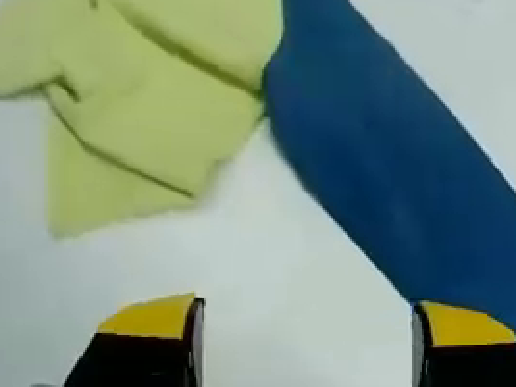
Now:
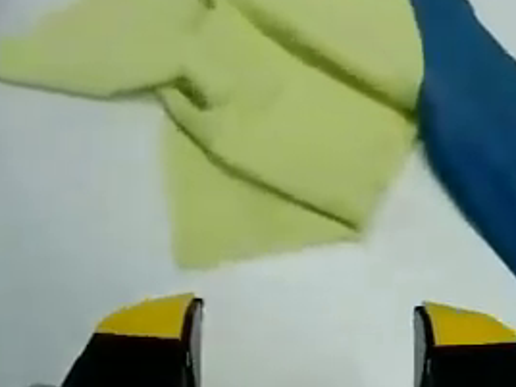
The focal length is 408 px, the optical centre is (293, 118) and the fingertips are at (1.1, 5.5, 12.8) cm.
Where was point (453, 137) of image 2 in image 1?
[294, 114]
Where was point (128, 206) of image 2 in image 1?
[17, 189]
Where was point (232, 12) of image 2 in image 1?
[112, 13]
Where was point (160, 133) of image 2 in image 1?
[46, 125]
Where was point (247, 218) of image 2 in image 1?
[107, 193]
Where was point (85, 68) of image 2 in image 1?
out of view
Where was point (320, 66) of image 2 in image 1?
[184, 56]
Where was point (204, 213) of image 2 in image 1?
[73, 190]
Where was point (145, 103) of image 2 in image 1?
[36, 99]
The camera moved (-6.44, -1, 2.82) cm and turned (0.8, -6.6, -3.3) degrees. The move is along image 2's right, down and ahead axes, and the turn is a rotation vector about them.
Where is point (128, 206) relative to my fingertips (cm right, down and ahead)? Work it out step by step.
In image 1: (17, 189)
Lens distortion: too large to triangulate
Estimated depth ≈ 20.7 cm
Right of the camera ≈ -9.1 cm
Down from the camera ≈ 4.8 cm
From the fingertips = (right, down, depth) − fingertips = (-9.1, 4.8, 20.7) − (1.1, 5.5, 12.8) = (-10.2, -0.7, 7.9) cm
Between the fingers? no
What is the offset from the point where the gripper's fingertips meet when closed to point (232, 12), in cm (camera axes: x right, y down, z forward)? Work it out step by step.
In image 1: (112, 13)
Lens distortion: too large to triangulate
Estimated depth ≈ 30.5 cm
Right of the camera ≈ -4.8 cm
Down from the camera ≈ -8.2 cm
From the fingertips = (right, down, depth) − fingertips = (-4.8, -8.2, 30.5) − (1.1, 5.5, 12.8) = (-5.9, -13.7, 17.7) cm
Between the fingers? no
